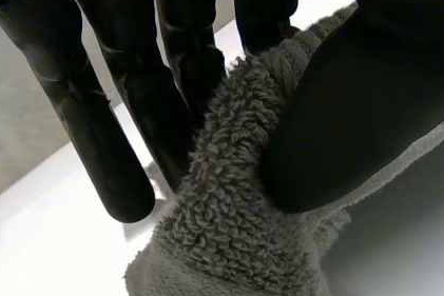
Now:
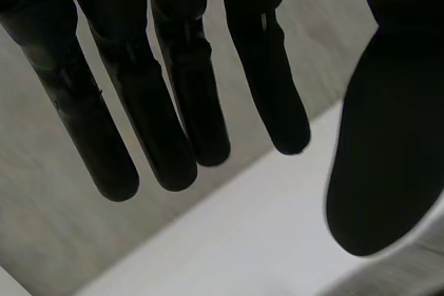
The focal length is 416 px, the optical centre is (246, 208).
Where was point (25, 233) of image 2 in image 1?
out of view
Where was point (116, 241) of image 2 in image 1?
[26, 150]
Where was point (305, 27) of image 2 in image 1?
out of view
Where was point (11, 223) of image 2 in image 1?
out of view
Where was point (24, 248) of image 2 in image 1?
out of view
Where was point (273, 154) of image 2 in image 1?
hidden
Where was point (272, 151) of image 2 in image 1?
hidden
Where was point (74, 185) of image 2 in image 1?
out of view
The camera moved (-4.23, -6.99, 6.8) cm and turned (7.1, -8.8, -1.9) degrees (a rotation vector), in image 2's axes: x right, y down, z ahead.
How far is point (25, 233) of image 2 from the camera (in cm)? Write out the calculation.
In image 1: out of view, so can't triangulate
Estimated depth ≈ 59.8 cm
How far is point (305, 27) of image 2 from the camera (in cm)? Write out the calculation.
In image 1: out of view, so can't triangulate
Estimated depth ≈ 64.1 cm
